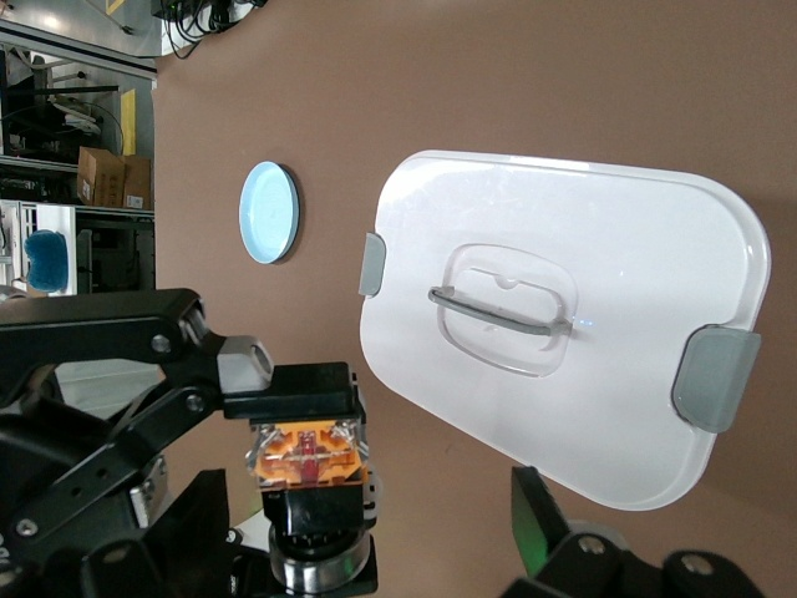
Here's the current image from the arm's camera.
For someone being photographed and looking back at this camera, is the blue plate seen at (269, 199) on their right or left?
right
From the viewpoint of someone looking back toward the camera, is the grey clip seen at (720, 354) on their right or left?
left
